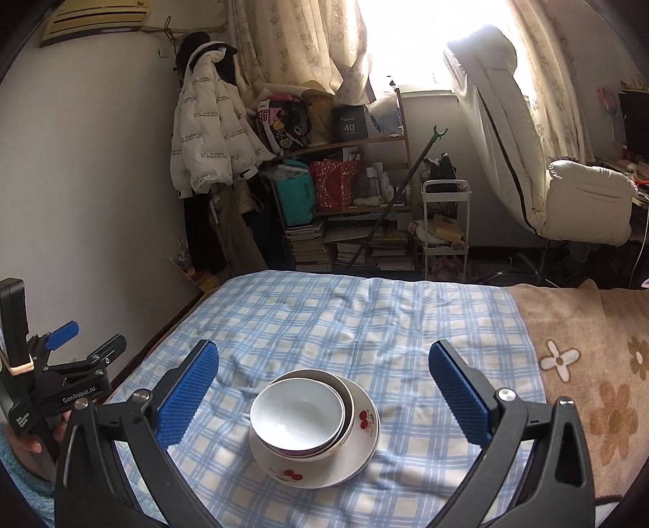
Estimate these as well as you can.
> Please tell me the depth of the surface at (367, 475) as seen from the camera.
24.3 cm
> What's the depth of the surface at (132, 167) in this frame?
96.2 cm
> how far away is the surface at (148, 347) from the camera in this shot
110.8 cm
> Would you say the surface at (238, 122) is behind the surface at (316, 422), depth-wise, from the camera's view? (Y/N)
Y
